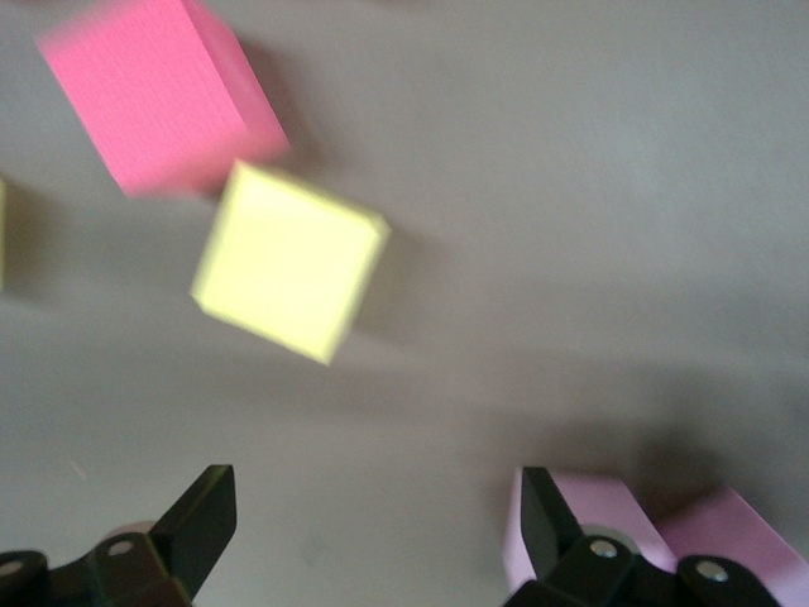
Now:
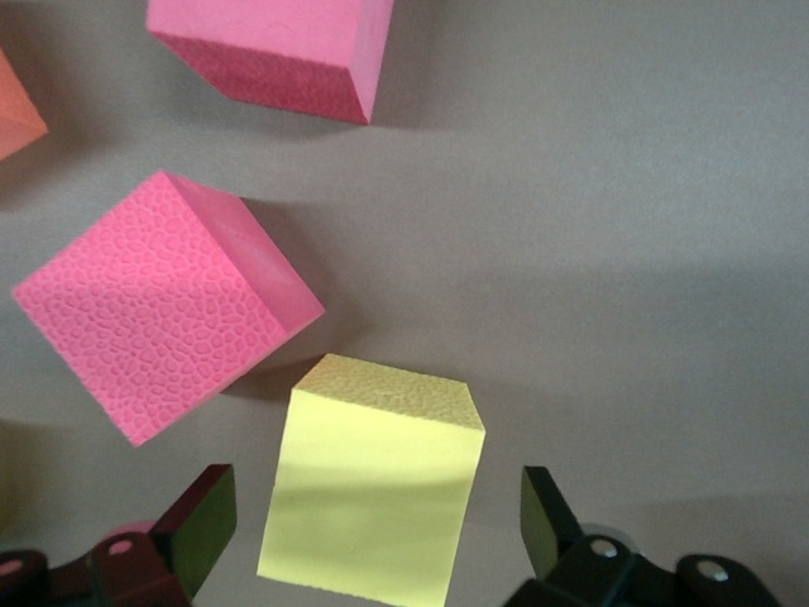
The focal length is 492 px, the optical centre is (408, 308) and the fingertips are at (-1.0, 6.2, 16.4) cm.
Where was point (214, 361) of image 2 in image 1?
[185, 129]
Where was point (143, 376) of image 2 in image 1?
[132, 133]
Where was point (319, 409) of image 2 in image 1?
[258, 185]
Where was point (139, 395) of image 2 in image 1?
[128, 146]
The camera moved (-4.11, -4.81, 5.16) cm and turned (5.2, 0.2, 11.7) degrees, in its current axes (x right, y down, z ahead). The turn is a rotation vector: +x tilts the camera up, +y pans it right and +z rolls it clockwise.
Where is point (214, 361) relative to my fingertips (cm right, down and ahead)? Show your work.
Match in image 1: (185, 129)
Lens distortion: small
Without the rotation = (185, 129) rotated by (-5.2, -0.2, -11.7) degrees = (162, 225)
Disparity in y = 225 - 361 = -136 px
Pixels from centre = 225 - 308 = -83 px
Depth = (focal length · move down - pixels from centre · move ahead) / disparity = (492 · (-4.81) - (-83) · 5.16) / (-136) = (-2366.52 - (-428.28)) / (-136) = -1938.24 / (-136) = 14.3 cm
Right of the camera = (x - centre x) · depth / focal length = (214 - 408) · 14.3 / 492 = -5.6 cm
Down from the camera = (y - centre y) · depth / focal length = (361 - 308) · 14.3 / 492 = 1.5 cm
From the fingertips = (right, down, depth) - fingertips = (-5.6, 1.5, 14.3) - (-1.0, 6.2, 16.4) = (-4.6, -4.7, -2.1) cm
Between the fingers? no
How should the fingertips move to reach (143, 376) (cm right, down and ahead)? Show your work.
Match in image 1: (132, 133)
Lens distortion: small
Without the rotation = (132, 133) rotated by (-5.2, -0.2, -11.7) degrees = (111, 239)
Disparity in y = 239 - 376 = -137 px
Pixels from centre = 239 - 308 = -69 px
Depth = (focal length · move down - pixels from centre · move ahead) / disparity = (492 · (-4.81) - (-69) · 5.16) / (-137) = (-2366.52 - (-356.04)) / (-137) = -2010.48 / (-137) = 14.7 cm
Right of the camera = (x - centre x) · depth / focal length = (143 - 408) · 14.7 / 492 = -7.9 cm
Down from the camera = (y - centre y) · depth / focal length = (376 - 308) · 14.7 / 492 = 2.0 cm
From the fingertips = (right, down, depth) - fingertips = (-7.9, 2.0, 14.7) - (-1.0, 6.2, 16.4) = (-6.9, -4.2, -1.7) cm
Between the fingers? no
